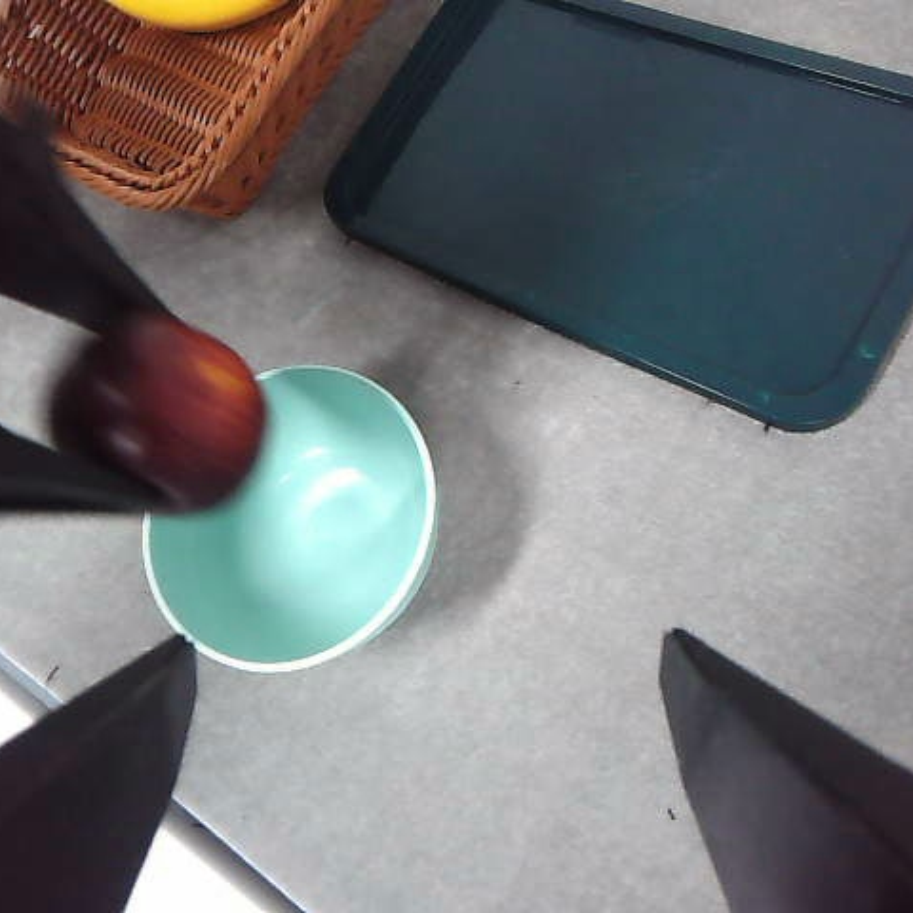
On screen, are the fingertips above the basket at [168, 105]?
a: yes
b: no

b

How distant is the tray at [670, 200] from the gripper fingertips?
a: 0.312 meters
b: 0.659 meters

a

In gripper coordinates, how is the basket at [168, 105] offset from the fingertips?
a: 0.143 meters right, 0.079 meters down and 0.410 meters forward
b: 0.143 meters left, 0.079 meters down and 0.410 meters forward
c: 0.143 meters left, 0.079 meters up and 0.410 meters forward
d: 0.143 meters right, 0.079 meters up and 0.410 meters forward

c

